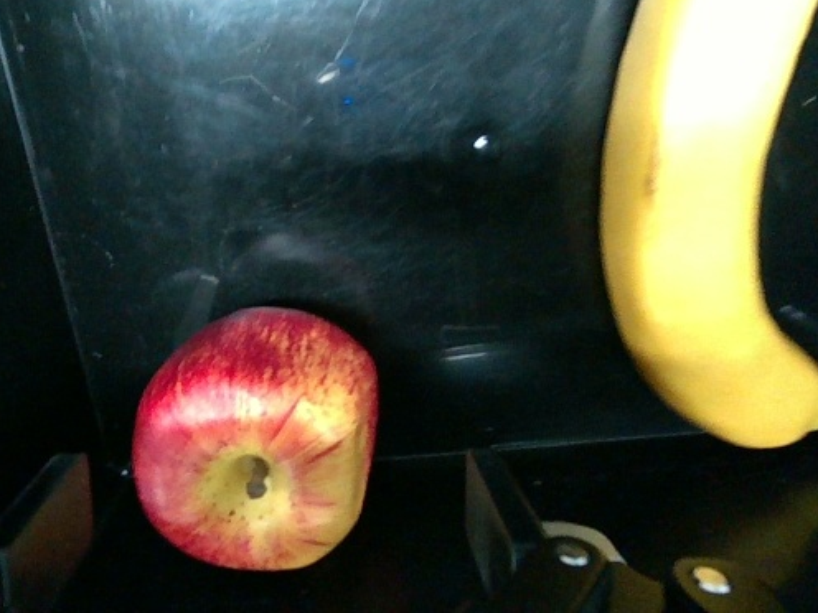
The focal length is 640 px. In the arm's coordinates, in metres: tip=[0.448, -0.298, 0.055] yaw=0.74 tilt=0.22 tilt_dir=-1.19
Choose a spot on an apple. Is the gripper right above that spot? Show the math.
Apple: at (256, 419)
Where the gripper would land: (281, 466)
Gap right in the image ≈ -0.006 m
Gap up in the image ≈ 0.012 m
Image right, in the arm's axes = (cos(yaw), sin(yaw)) = (cos(0.74), sin(0.74)) = (0.738, 0.674)
Image up, in the arm's axes = (-sin(yaw), cos(yaw)) = (-0.674, 0.738)
Move = gap right × image right + gap up × image up = -0.006 × (0.738, 0.674) + 0.012 × (-0.674, 0.738) = (-0.013, 0.005) m
Goal = tip + move = (0.448, -0.298) + (-0.013, 0.005) = (0.435, -0.293) m
Length of the move = √((-0.013)² + 0.005²) = 0.014 m
Lined up (within 0.02 m)? 0.014 < 0.02, so yes
